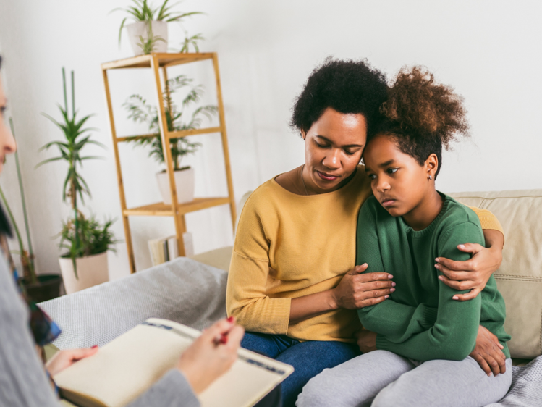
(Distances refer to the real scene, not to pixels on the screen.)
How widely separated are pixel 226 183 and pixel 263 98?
507 mm

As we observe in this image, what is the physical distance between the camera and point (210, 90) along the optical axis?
8.00 ft

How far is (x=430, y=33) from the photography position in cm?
167

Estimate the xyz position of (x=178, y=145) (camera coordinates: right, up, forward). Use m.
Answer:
(-0.48, 0.30, 2.50)

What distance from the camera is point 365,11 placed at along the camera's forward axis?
1.81 meters

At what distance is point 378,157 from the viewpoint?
3.49ft

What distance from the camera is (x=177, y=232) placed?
2.32 meters

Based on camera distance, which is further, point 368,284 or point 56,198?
point 56,198

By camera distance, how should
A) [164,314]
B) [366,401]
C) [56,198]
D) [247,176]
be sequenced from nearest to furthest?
[366,401]
[164,314]
[247,176]
[56,198]

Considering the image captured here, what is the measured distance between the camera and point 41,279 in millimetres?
3205

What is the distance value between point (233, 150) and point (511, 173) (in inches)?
51.9

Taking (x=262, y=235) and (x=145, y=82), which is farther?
(x=145, y=82)

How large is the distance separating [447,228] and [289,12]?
4.49 ft

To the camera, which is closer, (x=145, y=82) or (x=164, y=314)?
(x=164, y=314)

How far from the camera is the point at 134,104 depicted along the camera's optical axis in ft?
9.02

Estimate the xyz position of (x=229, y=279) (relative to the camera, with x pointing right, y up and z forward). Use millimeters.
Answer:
(-108, -196, 1245)

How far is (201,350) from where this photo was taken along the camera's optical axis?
2.18ft

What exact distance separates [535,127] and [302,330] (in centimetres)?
97

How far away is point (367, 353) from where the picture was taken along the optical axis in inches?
43.4

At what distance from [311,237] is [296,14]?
120cm

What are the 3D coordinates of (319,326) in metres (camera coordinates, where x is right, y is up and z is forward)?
(0.12, -0.31, 1.21)

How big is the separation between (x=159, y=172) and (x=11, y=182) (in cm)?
165

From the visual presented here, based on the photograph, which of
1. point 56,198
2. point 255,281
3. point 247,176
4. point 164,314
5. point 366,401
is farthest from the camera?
point 56,198
